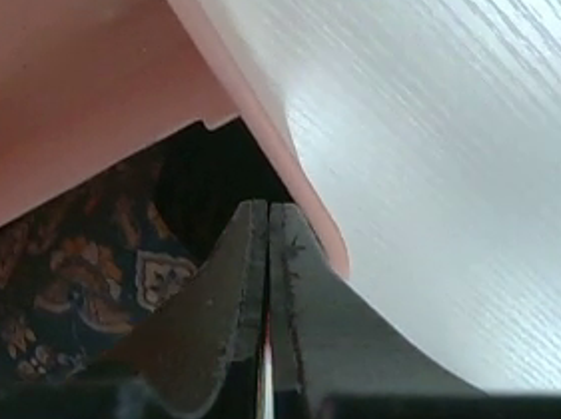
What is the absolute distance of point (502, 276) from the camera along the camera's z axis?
300 millimetres

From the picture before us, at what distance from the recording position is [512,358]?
12.50 inches

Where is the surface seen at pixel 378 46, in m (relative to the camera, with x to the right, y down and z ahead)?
(0.032, -0.054, 0.258)

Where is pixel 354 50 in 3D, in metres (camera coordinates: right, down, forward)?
(0.024, -0.052, 0.258)

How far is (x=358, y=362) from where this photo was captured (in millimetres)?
81

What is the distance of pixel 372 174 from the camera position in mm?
277

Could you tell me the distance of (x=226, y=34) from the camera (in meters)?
0.254

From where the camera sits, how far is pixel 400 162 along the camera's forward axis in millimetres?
276

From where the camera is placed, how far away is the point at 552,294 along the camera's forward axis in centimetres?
30.6

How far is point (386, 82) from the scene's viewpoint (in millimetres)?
263

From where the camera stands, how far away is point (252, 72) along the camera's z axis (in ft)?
0.850

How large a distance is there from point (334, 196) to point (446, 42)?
0.215 ft

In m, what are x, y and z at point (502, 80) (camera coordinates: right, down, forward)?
(0.075, -0.044, 0.266)
